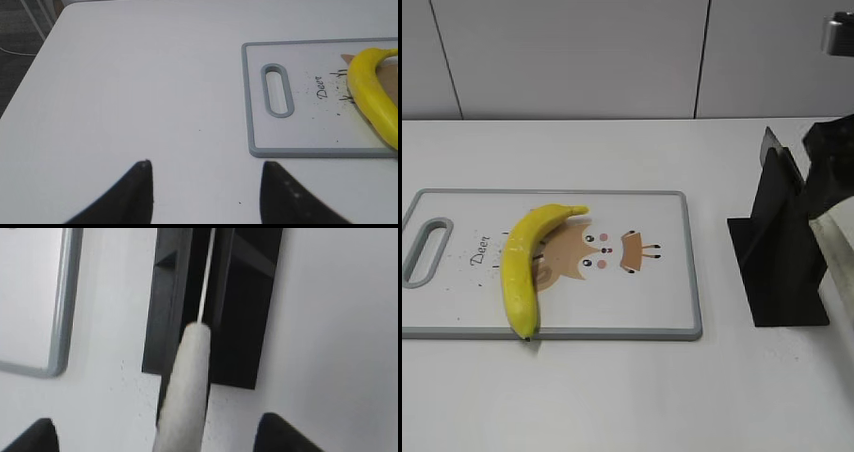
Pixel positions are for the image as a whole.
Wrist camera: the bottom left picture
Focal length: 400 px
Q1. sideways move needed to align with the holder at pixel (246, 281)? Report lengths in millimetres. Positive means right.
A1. +59

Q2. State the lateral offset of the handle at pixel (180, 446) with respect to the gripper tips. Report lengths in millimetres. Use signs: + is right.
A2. +8

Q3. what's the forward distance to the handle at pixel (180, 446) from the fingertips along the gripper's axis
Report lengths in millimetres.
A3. 10

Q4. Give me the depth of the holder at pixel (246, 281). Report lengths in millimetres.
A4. 255

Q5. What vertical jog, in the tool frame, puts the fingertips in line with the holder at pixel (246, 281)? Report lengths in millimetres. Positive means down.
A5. -15

